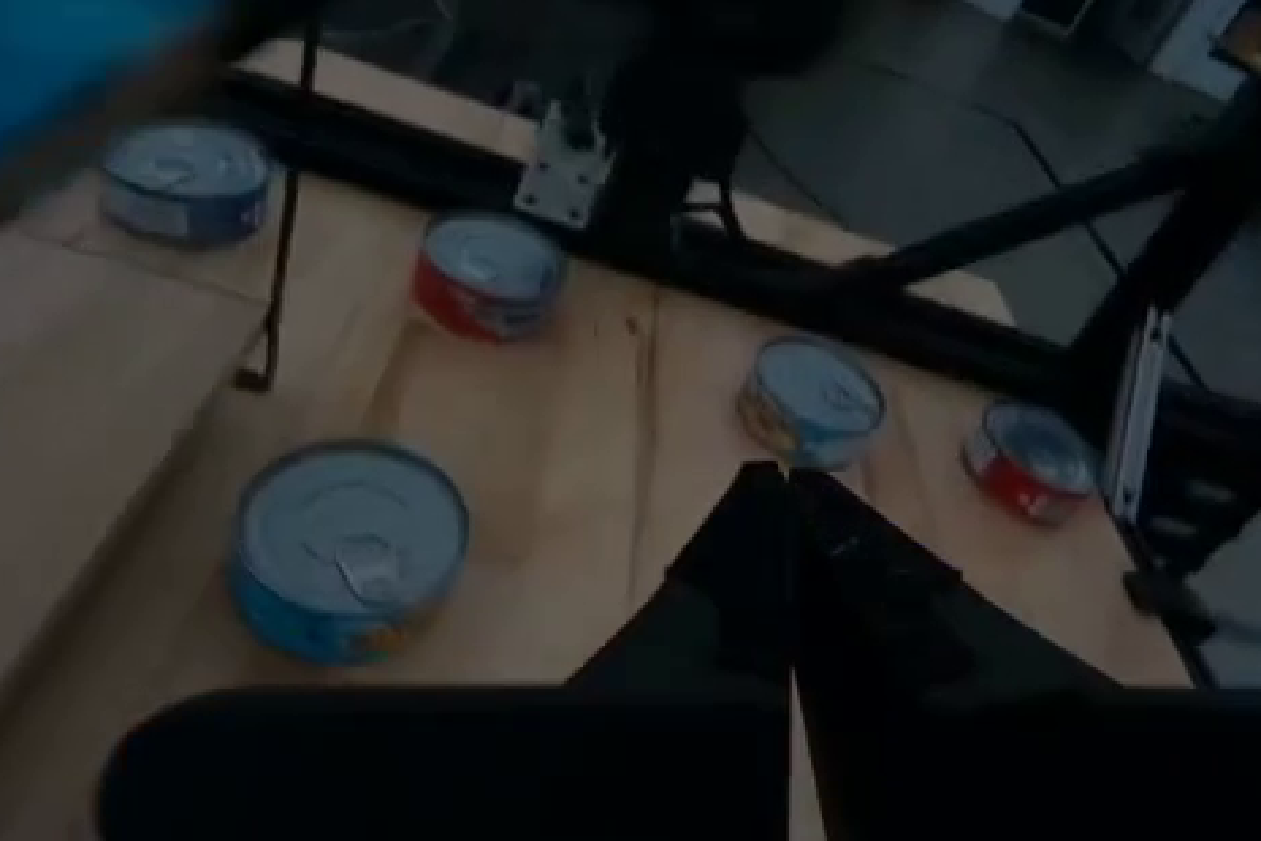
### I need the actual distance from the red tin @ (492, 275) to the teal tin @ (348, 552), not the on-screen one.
~20.6 cm

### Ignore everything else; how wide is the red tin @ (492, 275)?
~7.8 cm

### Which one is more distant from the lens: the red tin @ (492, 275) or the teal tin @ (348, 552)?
The red tin

